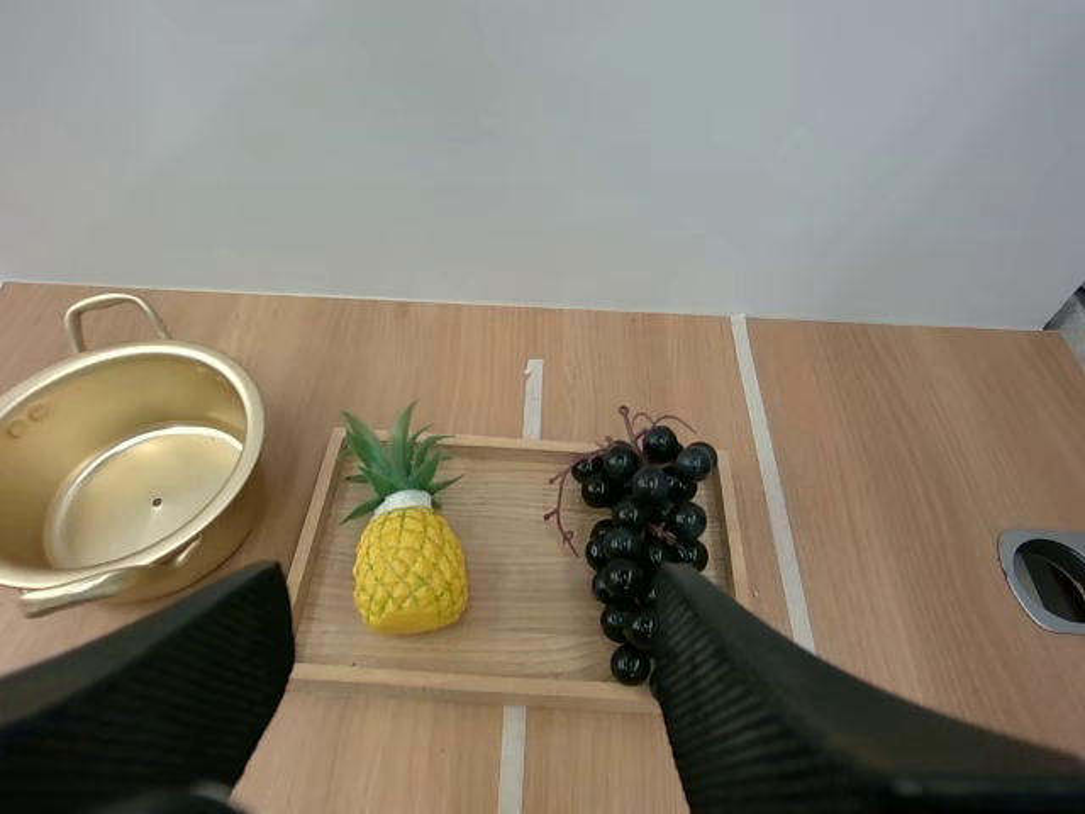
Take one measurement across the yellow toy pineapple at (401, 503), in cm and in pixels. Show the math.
True size ≈ 12.3 cm
Endpoints: (395, 422), (412, 634)
Size in pixels = sqrt((412 - 395)^2 + (634 - 422)^2) = 213 px
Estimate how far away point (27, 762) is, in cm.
6.1
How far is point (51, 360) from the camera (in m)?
0.490
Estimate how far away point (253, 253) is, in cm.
50.6
